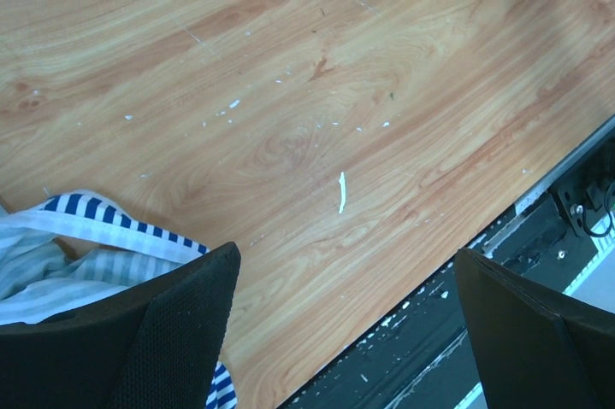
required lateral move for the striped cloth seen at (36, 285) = Left
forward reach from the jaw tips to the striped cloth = 6 mm
